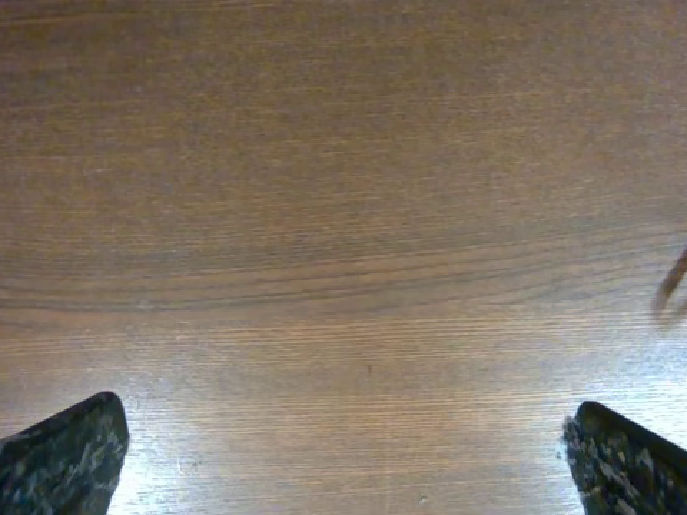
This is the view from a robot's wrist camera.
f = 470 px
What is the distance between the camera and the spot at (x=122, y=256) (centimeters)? 27.4 cm
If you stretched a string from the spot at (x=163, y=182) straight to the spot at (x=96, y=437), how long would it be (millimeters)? 205 mm
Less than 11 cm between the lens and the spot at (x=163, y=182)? No
